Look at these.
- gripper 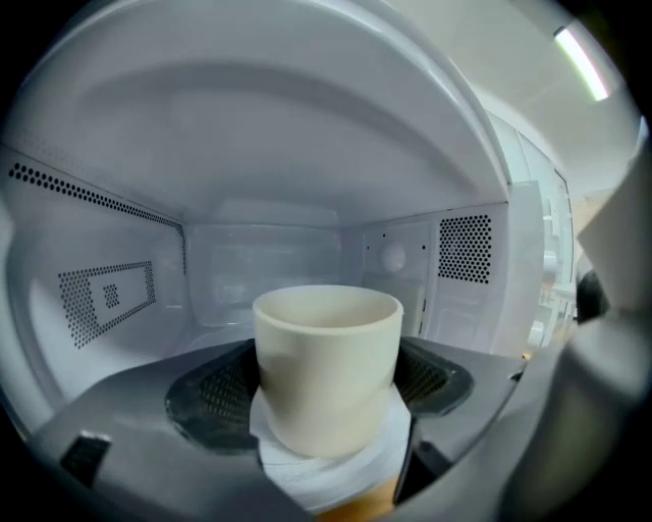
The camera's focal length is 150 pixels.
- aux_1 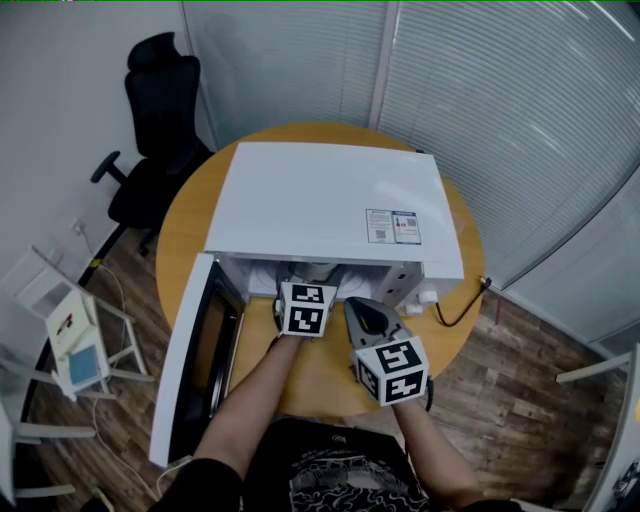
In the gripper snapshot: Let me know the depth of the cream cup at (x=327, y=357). About 6.3 cm
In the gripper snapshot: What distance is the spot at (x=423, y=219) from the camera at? About 15.0 cm
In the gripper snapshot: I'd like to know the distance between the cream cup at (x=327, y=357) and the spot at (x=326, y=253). About 24.7 cm
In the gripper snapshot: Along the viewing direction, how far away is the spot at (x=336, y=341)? About 6.3 cm
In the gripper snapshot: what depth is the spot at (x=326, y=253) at About 30.2 cm
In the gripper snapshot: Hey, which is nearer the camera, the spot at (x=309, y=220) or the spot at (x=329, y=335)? The spot at (x=329, y=335)
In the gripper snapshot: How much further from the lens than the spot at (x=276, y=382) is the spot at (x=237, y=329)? About 15.9 cm
